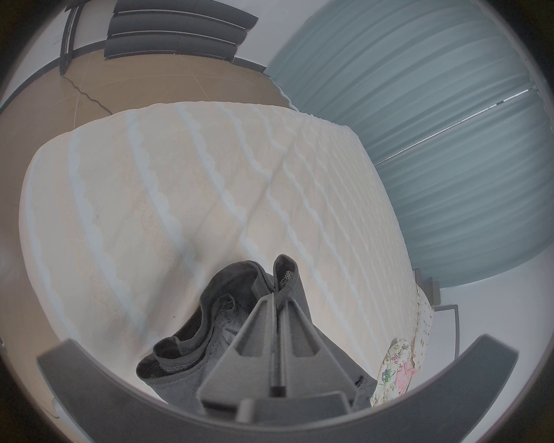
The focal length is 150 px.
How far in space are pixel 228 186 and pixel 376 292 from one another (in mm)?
510

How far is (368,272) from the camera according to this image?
0.385 meters

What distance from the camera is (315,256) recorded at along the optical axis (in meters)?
0.262

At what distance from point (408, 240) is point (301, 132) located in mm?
1662

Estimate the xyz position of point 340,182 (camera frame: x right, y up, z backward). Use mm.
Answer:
(197, 118, -432)

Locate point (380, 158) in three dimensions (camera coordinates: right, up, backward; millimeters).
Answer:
(969, 588, -1164)

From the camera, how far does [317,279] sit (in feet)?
0.810

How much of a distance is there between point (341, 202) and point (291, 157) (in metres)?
0.193

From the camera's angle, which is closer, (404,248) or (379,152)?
(404,248)

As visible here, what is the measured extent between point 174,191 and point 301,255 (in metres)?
0.202

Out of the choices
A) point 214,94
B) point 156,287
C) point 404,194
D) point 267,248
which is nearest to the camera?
point 156,287

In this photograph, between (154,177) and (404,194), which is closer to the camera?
(154,177)

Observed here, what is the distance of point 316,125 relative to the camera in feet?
1.537

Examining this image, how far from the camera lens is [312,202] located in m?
0.306

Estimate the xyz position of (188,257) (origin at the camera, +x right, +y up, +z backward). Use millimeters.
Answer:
(-92, -37, -140)

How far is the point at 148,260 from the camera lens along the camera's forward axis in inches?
4.51

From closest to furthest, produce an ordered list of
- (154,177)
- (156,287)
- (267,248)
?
(156,287)
(154,177)
(267,248)

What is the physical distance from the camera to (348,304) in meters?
0.284

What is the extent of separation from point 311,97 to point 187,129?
1.769 metres

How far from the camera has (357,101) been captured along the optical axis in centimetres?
106.7

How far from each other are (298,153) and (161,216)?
30.1 cm

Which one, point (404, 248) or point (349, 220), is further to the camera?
point (404, 248)

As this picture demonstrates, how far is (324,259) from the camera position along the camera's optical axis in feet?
0.900
